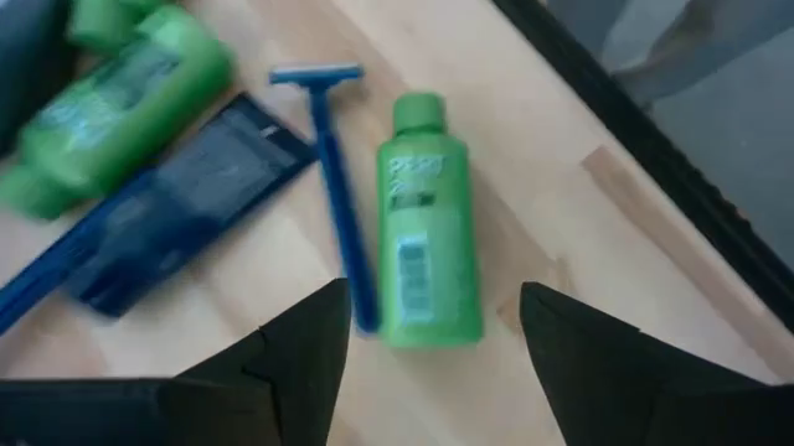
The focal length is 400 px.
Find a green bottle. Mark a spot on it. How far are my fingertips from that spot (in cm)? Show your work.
Where the fingertips would meet: at (437, 297), depth ≈ 11.0 cm
Green bottle: at (428, 276), depth ≈ 13.7 cm
Forward = object depth - fingertip depth = 13.7 - 11.0 = 2.7 cm
Right of the fingertips ≈ 0.0 cm
Down from the fingertips ≈ -0.2 cm
Distance = √(forward² + right² + down²) = √(2.7² + 0.0² + (-0.2)²) = 2.7 cm
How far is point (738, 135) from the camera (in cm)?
19.5
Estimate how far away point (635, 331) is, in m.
0.075
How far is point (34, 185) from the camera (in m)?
0.146
